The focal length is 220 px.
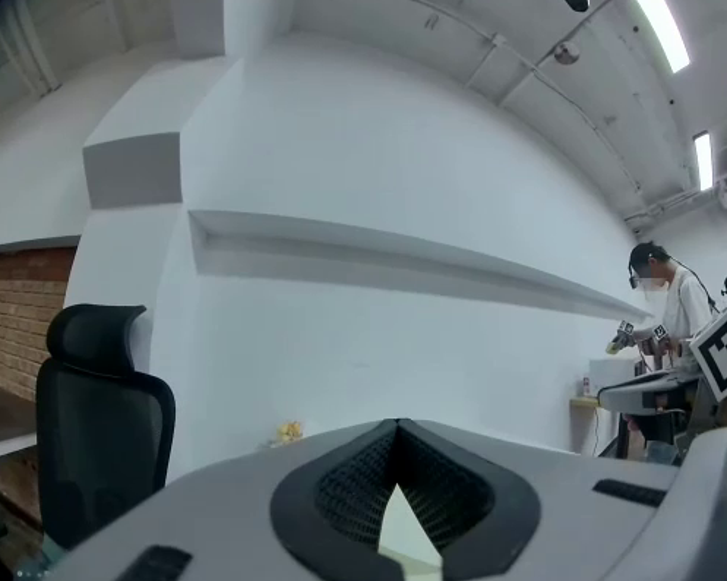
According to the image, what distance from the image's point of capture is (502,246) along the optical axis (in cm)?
86.1

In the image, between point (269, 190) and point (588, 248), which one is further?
point (588, 248)

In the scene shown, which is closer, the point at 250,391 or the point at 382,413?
the point at 250,391

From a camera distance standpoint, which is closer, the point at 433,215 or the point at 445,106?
the point at 433,215

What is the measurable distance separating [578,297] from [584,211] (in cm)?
86.7

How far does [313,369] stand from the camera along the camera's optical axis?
0.706m

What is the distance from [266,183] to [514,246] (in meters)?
1.039

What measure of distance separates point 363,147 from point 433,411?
3.533 ft

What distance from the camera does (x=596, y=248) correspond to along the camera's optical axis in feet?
4.167

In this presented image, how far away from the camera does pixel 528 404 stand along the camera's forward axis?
880mm

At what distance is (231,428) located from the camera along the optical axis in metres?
0.589

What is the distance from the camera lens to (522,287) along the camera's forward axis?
3.486ft

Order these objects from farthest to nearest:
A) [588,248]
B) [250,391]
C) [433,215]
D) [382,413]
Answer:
[588,248]
[433,215]
[382,413]
[250,391]

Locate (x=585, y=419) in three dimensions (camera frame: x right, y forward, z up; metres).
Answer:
(1.617, 0.982, -0.940)

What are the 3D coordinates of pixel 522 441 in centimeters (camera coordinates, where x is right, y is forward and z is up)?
(81.2, 81.6, -78.4)

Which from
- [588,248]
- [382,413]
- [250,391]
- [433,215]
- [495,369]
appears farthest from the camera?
[588,248]

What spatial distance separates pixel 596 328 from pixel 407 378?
184.8 cm

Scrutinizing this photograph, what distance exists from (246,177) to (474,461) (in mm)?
838

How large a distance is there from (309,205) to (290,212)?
6.4 centimetres

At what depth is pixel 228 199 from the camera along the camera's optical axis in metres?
0.617

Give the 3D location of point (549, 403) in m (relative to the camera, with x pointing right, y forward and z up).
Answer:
(1.067, 0.919, -0.651)

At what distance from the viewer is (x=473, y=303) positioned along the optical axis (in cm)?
93.7

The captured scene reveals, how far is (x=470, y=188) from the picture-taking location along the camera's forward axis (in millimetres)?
903
